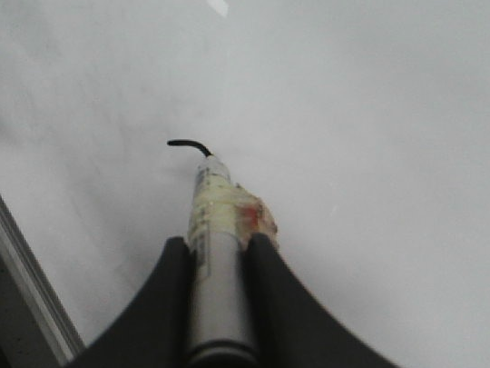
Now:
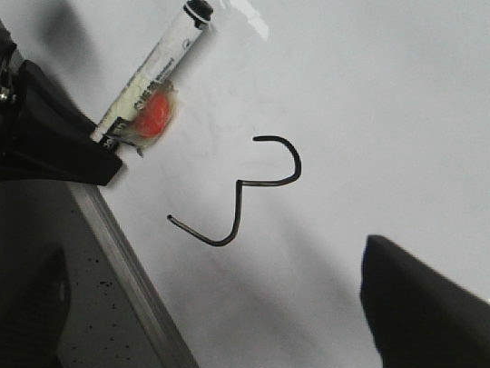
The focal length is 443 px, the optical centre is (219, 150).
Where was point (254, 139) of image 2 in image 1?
[169, 143]
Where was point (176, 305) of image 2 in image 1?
[84, 325]
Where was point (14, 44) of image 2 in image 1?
moved
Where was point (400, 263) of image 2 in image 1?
on the gripper
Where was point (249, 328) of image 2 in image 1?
hidden
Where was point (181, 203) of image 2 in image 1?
[90, 213]
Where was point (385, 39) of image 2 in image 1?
[306, 37]
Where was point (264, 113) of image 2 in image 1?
[179, 114]
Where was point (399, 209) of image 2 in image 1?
[318, 224]
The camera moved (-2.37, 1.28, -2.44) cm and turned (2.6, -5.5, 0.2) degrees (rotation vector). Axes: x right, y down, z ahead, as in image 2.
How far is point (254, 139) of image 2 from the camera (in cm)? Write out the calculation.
Match in image 1: (169, 143)
Lens distortion: small
Corrected for the turn = (169, 143) rotated by (-2.6, 5.5, -0.2) degrees = (212, 163)
Disparity in x = 212 - 254 = -42 px
Pixels from centre = 212 - 219 = -7 px
Depth = (focal length × move right - pixels from centre × move ahead) / disparity = (443 × (-2.37) - (-7) × (-2.44)) / (-42) = (-1049.91 - 17.08) / (-42) = -1066.99 / (-42) = 25.4 cm
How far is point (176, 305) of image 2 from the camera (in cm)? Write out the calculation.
Match in image 1: (84, 325)
Lens distortion: small
Corrected for the turn = (84, 325) rotated by (-2.6, 5.5, -0.2) degrees = (128, 344)
Disparity in x = 128 - 176 = -48 px
Pixels from centre = 128 - 219 = -91 px
Depth = (focal length × move right - pixels from centre × move ahead) / disparity = (443 × (-2.37) - (-91) × (-2.44)) / (-48) = (-1049.91 - 222.04) / (-48) = -1271.95 / (-48) = 26.5 cm
